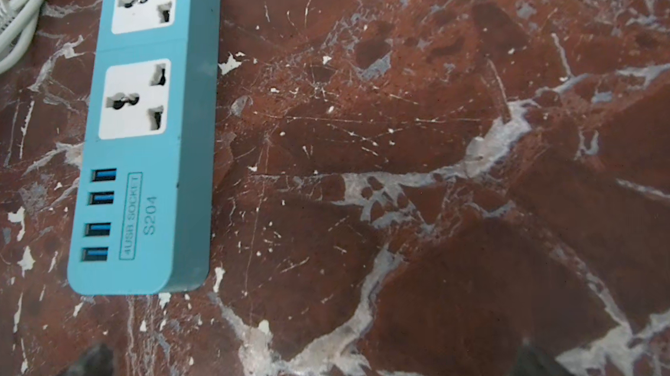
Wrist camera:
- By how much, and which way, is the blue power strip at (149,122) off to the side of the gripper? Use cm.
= left by 6.8
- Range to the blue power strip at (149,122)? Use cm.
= 17.7
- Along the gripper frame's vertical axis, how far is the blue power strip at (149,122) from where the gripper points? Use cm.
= up by 1.3
